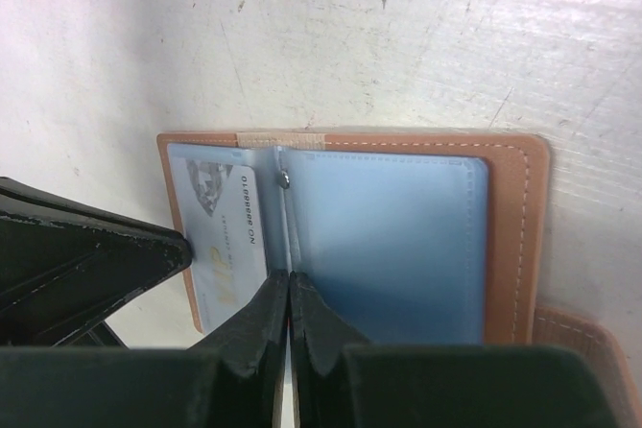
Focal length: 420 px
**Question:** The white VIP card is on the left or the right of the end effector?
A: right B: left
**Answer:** B

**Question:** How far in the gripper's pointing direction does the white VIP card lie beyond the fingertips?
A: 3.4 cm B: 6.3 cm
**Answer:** A

